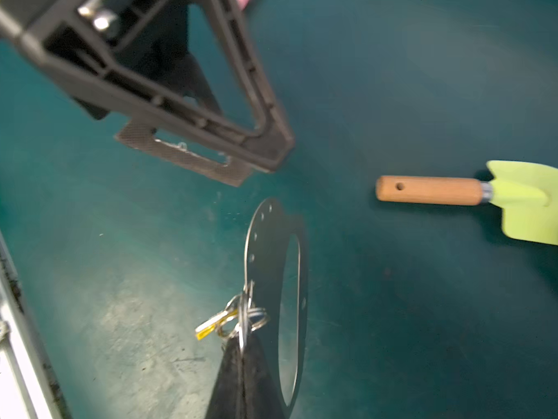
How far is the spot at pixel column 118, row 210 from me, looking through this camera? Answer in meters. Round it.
0.29 m
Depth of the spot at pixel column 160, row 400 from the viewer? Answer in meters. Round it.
0.23 m
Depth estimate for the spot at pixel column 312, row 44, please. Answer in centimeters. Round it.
36 cm
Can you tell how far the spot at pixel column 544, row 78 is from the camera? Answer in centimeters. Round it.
33 cm
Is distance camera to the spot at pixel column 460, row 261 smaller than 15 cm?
nope
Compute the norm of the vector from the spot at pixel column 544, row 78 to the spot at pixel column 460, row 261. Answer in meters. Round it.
0.22 m
